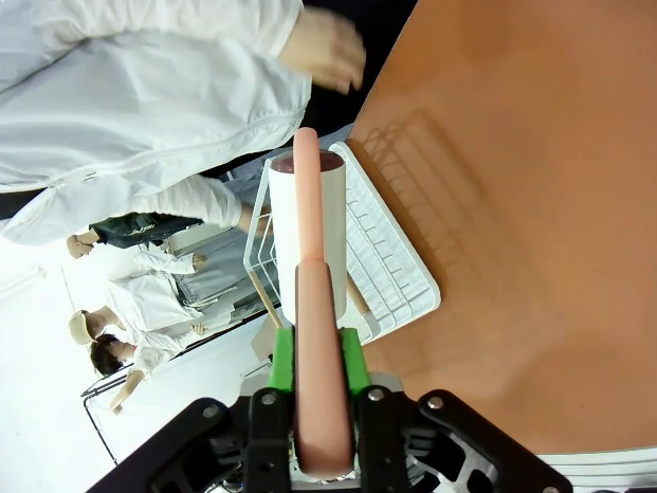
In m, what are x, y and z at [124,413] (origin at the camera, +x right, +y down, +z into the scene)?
(-1.800, 1.460, 2.824)

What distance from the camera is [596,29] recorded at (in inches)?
9.07

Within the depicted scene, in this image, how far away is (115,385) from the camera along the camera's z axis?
291.7cm

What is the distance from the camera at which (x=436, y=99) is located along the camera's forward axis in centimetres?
43.1

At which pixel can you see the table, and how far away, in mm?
(541, 201), 357 mm

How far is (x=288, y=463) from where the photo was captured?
3.34 inches

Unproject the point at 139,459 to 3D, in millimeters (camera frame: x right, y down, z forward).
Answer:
(-50, 56, 81)

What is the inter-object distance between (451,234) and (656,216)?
0.922ft

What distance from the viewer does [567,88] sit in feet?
0.93

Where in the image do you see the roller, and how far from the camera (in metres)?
(312, 234), 0.179 metres

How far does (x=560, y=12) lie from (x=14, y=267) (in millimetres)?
5647

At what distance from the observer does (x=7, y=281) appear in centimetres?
376.1

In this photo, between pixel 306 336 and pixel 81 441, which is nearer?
pixel 306 336

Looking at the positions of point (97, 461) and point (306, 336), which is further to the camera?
point (97, 461)

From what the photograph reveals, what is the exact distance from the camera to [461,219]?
0.47 meters

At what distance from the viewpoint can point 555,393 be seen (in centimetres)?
41.2

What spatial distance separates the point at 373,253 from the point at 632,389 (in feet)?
1.38

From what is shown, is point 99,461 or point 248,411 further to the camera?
point 99,461

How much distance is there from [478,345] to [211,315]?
5.368 feet
